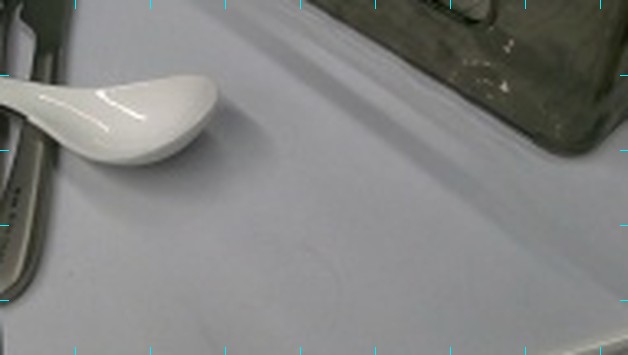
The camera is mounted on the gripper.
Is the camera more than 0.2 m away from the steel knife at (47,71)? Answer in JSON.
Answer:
{"result": true}
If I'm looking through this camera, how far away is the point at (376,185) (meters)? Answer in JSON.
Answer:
{"result_m": 0.217}
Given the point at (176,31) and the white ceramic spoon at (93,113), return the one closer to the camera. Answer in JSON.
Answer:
{"result": "white ceramic spoon at (93,113)"}
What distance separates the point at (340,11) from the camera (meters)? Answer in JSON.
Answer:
{"result_m": 0.266}
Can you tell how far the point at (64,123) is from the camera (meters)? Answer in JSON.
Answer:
{"result_m": 0.231}
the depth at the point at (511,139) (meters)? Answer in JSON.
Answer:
{"result_m": 0.225}
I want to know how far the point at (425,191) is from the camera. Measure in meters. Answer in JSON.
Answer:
{"result_m": 0.215}
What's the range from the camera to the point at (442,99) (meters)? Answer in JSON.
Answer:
{"result_m": 0.238}
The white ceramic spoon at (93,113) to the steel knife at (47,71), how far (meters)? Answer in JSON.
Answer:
{"result_m": 0.043}
